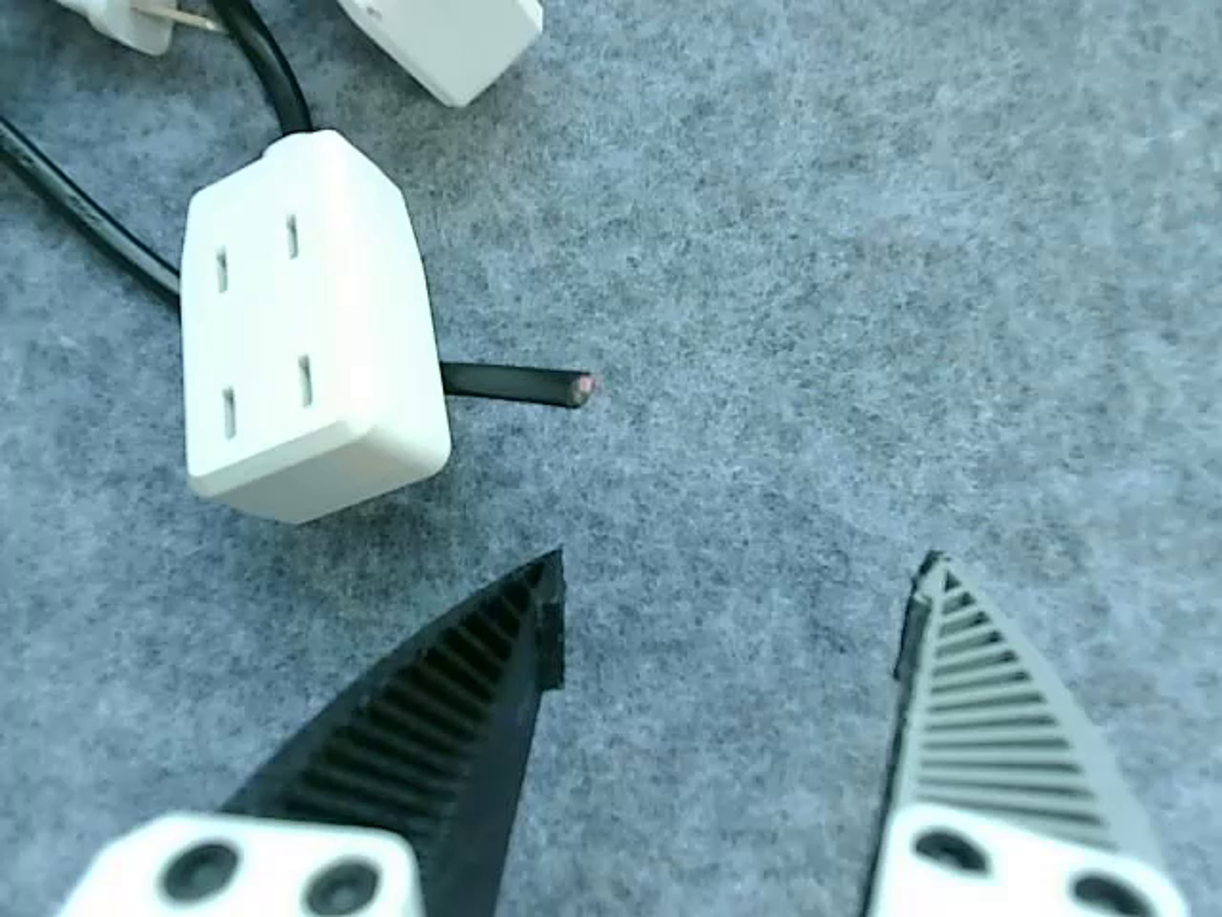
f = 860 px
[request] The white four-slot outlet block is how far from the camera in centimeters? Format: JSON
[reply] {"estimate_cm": 10.0}
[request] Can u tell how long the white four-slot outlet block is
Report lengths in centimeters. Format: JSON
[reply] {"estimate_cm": 4.6}
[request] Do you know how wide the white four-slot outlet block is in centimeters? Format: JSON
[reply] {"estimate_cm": 3.0}
